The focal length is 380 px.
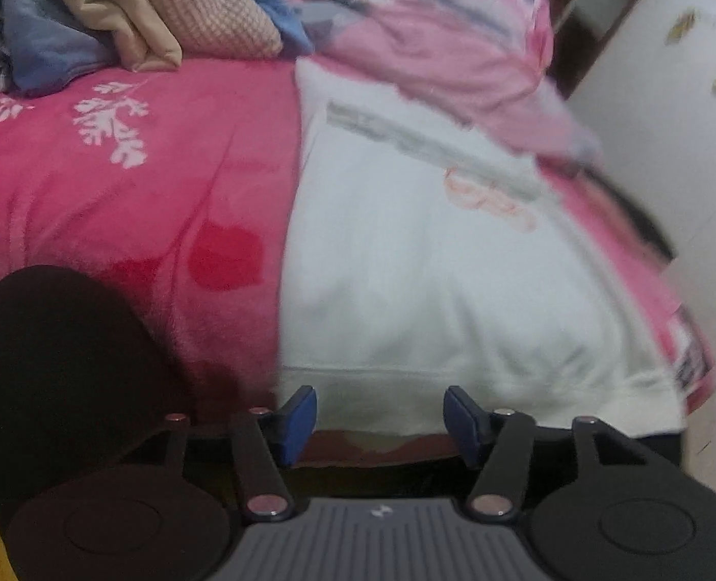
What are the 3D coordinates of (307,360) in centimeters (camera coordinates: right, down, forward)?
(-3.1, 4.3, 22.9)

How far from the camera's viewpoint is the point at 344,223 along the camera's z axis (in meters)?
0.276

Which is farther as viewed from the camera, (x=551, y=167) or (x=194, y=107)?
(x=551, y=167)

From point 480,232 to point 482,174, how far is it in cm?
18.7

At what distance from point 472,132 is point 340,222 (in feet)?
1.551

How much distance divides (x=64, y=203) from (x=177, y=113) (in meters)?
0.158

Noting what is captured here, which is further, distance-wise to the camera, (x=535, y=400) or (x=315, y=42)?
(x=315, y=42)

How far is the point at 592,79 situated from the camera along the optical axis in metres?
1.746

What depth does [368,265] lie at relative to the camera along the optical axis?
25.8cm

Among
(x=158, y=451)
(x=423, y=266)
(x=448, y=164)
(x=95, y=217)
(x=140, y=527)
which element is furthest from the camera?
(x=448, y=164)

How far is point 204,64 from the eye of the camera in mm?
422

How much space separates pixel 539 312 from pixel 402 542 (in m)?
0.311

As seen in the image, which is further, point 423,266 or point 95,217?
point 423,266

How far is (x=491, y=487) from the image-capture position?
6.4 cm

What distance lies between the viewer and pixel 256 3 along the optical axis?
0.470 meters

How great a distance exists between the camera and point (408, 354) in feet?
0.827

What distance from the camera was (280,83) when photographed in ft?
1.516

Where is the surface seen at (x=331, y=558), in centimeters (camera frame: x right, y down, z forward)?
(-0.5, 4.1, 4.8)

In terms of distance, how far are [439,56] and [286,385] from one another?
76.6 centimetres

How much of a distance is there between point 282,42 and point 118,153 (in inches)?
17.61

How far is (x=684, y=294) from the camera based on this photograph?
4.003 feet

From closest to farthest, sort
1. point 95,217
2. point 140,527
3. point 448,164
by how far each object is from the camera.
point 140,527 < point 95,217 < point 448,164

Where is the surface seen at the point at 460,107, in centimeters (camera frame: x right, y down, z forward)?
(20.4, -37.8, 69.6)
